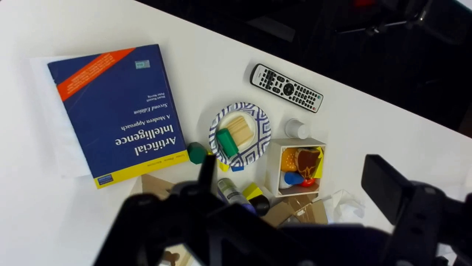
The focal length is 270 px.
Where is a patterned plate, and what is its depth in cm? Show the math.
Location: (248, 155)
Opposite edges: (239, 102), (239, 166)
Size in the image = 166 - 102 = 64 px
True size ~ 15.2 cm
Depth = focal length * true size / size in the image = 270 * 15.2 / 64 = 64.1 cm
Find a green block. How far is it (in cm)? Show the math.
Location: (223, 136)
Opposite edges: (220, 130), (233, 155)
Size in the image = sqrt((233 - 220)**2 + (155 - 130)**2) = 28 px
True size ~ 6.6 cm
Depth = focal length * true size / size in the image = 270 * 6.6 / 28 = 63.6 cm
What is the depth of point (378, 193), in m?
0.140
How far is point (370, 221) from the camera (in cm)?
90.4
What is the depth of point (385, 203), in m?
0.134
